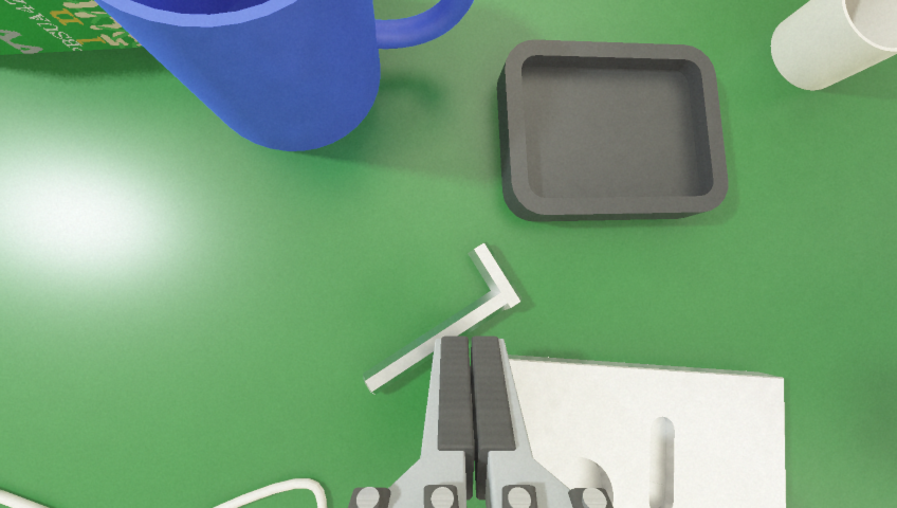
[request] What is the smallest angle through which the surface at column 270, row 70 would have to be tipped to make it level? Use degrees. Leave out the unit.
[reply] 90
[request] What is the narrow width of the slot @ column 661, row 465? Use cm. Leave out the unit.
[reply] 1
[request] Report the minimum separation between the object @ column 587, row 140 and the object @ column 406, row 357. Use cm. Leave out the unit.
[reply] 2
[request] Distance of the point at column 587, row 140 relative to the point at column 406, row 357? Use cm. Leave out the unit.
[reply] 12
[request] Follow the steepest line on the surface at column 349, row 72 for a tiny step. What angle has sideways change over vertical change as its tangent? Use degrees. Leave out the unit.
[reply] 0
